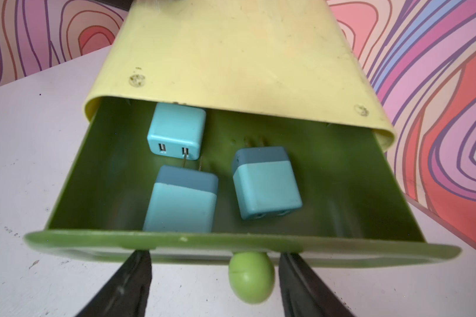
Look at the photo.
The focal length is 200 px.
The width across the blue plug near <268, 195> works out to 4.0 centimetres.
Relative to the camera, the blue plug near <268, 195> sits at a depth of 12.5 centimetres.
